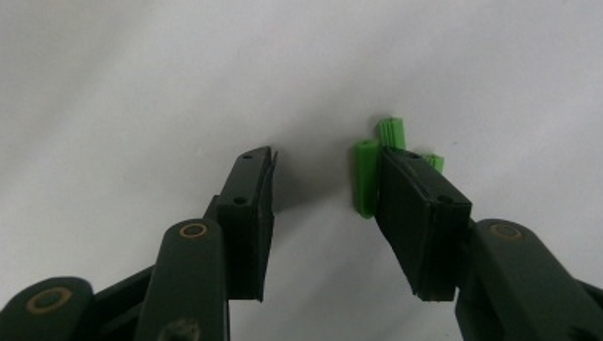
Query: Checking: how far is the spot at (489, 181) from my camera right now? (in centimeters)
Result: 11.5 cm or so.
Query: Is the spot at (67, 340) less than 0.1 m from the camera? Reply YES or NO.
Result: YES
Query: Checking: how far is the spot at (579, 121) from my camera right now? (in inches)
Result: 4.4 in, roughly.
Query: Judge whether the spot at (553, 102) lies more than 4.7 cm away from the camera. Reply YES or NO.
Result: YES
